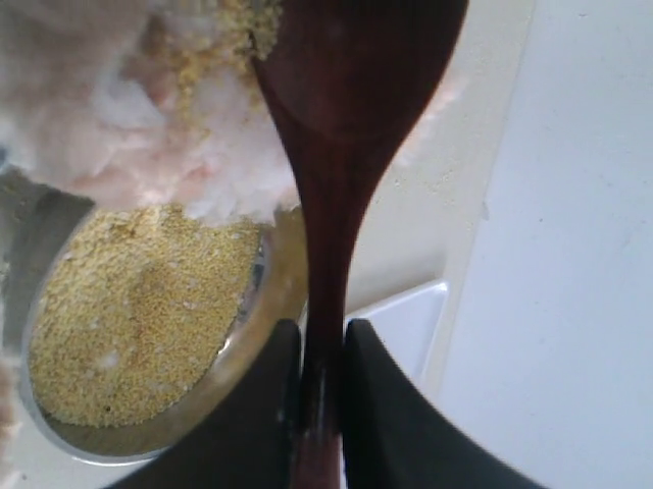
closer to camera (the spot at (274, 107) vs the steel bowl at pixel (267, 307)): The spot at (274, 107)
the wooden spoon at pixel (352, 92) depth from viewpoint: 9.6 cm
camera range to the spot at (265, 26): 9.5 cm
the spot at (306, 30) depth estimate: 9.5 cm
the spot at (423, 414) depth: 7.8 cm
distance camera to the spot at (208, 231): 22.4 cm
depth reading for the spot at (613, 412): 55.5 cm
